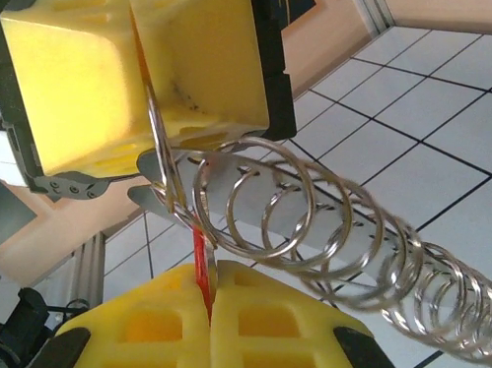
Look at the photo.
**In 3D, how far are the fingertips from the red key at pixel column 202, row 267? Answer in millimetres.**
15mm

